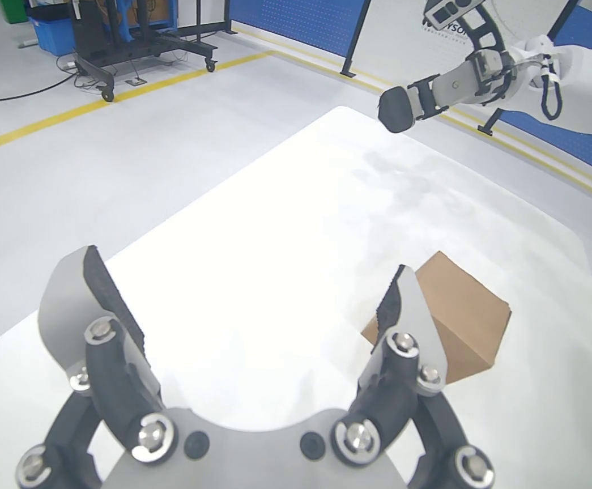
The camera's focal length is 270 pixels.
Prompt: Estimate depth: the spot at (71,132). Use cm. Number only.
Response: 130.6

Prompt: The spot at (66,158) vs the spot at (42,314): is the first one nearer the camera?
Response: No.

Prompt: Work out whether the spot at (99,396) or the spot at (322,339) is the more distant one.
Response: spot at (322,339)

